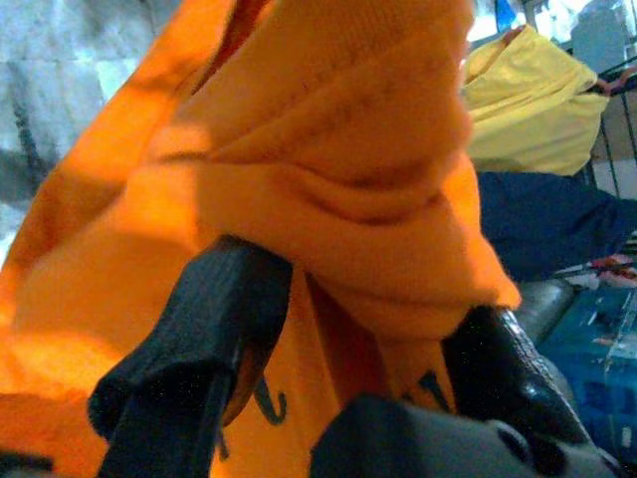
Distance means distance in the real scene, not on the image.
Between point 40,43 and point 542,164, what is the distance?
1.04 meters

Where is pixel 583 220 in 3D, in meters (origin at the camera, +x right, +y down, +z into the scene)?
(0.465, -0.024, 0.703)

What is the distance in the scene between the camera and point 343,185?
6.4cm

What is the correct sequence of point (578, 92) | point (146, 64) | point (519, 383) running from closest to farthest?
point (519, 383) → point (146, 64) → point (578, 92)

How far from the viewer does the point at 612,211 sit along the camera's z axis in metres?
0.67

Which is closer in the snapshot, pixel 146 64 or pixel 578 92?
pixel 146 64

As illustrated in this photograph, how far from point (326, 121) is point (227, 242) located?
0.03 metres

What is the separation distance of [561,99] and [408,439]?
812mm

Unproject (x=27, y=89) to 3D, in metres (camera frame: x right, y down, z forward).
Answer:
(-0.561, -0.279, 0.765)

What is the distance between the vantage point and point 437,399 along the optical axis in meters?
0.07

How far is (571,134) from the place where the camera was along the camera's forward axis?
0.75 metres

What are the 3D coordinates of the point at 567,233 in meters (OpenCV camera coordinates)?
(0.452, -0.002, 0.727)

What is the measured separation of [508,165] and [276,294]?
0.89 metres

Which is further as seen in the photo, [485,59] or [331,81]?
[485,59]

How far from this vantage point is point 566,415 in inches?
2.34

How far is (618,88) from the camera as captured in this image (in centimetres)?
68.3

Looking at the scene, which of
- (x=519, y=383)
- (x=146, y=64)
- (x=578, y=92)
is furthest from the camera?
(x=578, y=92)

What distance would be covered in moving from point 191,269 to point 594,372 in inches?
42.04

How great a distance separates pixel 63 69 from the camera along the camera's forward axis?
0.81m

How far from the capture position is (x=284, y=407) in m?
0.08

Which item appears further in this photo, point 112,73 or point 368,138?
point 112,73

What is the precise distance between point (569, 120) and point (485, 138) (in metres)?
0.14

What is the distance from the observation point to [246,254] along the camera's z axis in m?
0.06
